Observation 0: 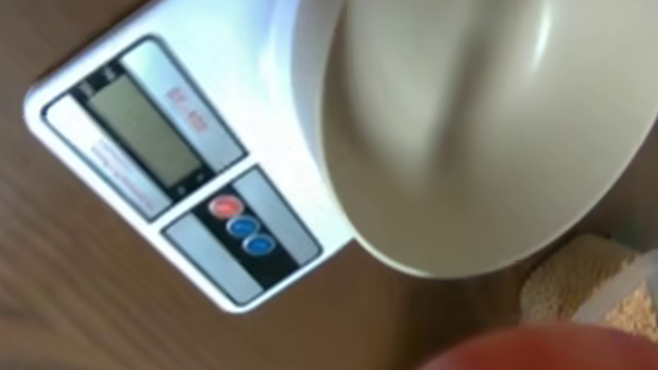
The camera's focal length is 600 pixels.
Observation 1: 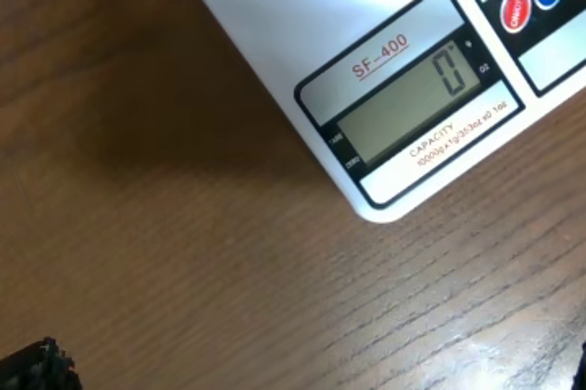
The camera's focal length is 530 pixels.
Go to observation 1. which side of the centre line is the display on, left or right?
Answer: Right
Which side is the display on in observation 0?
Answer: Left
